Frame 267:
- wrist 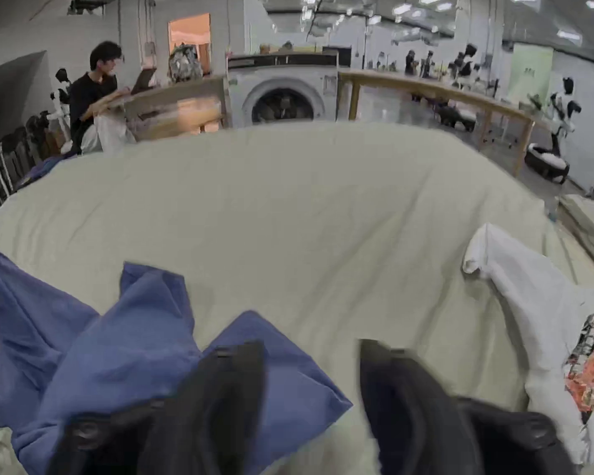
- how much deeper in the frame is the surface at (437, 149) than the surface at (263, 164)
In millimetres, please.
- around 91 mm
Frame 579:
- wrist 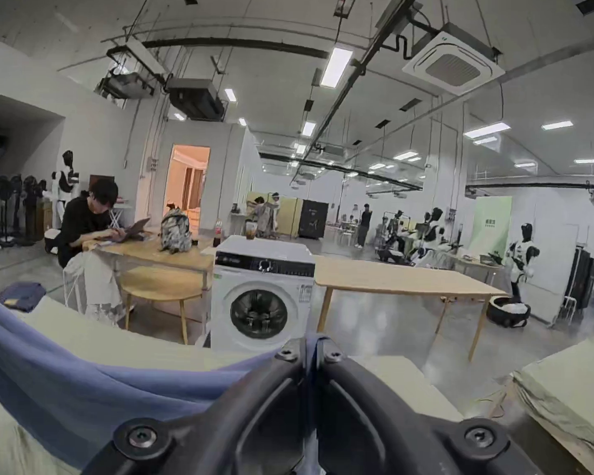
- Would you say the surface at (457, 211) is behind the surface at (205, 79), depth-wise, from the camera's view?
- yes
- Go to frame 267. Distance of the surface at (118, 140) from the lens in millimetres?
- around 1218 mm
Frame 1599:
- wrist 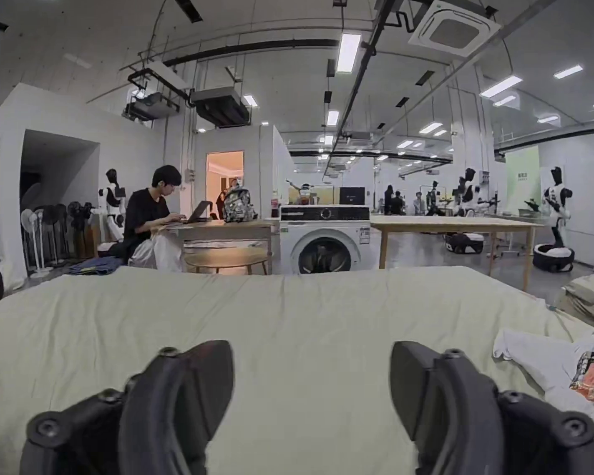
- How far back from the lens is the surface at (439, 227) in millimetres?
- around 1440 mm
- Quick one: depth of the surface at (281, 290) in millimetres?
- around 791 mm
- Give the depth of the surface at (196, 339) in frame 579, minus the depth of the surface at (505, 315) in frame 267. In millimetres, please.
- 1462 mm
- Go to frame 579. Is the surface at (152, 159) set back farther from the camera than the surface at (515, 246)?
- yes
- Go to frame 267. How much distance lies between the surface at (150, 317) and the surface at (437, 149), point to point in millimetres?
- around 714 mm
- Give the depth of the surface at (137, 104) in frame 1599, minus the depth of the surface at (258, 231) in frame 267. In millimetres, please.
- 4003 mm
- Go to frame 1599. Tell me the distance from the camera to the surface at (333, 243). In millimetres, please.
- around 1534 mm
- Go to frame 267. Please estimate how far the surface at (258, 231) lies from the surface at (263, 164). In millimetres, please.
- around 204 mm
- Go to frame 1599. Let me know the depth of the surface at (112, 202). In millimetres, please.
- around 3047 mm
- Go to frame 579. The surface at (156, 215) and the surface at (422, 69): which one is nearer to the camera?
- the surface at (422, 69)
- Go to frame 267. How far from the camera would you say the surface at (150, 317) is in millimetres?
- around 195 mm
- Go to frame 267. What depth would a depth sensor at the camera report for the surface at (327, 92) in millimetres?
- around 1119 mm
